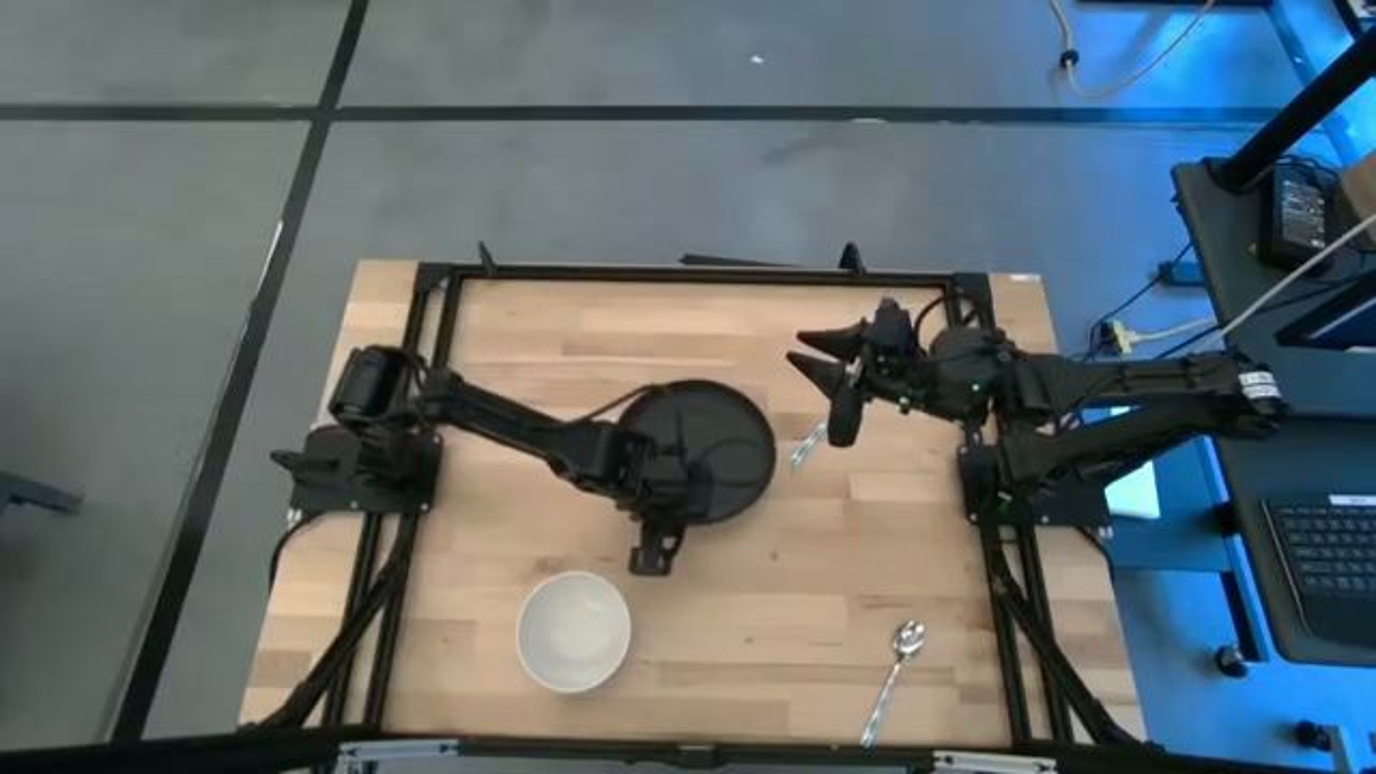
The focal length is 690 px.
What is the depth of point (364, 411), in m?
0.68
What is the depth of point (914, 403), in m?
0.73
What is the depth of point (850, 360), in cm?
80.1
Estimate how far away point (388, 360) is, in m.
0.71
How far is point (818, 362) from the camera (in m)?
0.76
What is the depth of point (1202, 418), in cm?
75.0
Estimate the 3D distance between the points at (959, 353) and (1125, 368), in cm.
19.9
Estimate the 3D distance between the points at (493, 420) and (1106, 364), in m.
0.63
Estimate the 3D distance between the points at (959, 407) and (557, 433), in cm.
42.3
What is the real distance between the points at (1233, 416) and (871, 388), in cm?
36.5
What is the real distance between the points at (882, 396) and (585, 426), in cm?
32.6
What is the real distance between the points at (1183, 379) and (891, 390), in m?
0.28
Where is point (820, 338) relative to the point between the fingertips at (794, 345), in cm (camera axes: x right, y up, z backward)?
2.9, 0.7, 0.3
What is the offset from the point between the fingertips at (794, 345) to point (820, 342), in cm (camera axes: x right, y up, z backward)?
3.0, 0.3, -0.3
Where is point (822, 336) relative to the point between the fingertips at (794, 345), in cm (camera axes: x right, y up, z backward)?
3.1, 0.9, 0.7
